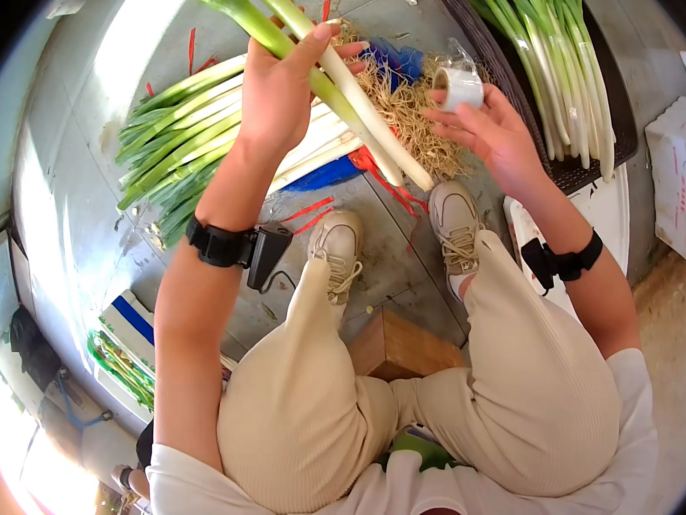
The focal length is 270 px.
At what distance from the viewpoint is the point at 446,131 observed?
0.265m

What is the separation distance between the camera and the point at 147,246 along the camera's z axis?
64.9 centimetres

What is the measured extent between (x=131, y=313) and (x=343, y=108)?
894mm

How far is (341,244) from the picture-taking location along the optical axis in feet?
1.749

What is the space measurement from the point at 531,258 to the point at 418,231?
30.6 centimetres

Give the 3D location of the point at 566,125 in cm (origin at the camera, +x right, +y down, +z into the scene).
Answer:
(46.4, -28.7, 35.1)

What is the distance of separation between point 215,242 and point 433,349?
582mm

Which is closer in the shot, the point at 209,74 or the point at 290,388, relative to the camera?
the point at 290,388

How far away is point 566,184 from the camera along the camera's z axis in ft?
1.300

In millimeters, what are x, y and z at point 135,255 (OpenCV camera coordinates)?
(-685, -15, 671)

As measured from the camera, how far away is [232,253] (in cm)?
24.0

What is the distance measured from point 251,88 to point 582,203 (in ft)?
2.510

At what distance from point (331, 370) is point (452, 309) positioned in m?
0.495

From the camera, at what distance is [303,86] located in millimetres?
187

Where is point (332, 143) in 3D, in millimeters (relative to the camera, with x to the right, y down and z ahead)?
(-21, -219, 474)

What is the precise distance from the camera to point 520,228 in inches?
19.30

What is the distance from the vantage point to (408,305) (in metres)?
0.652

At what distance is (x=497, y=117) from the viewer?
0.218 meters

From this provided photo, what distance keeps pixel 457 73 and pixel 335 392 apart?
0.358 meters

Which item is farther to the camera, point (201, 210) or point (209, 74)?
point (209, 74)

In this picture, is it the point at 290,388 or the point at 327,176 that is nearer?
the point at 290,388
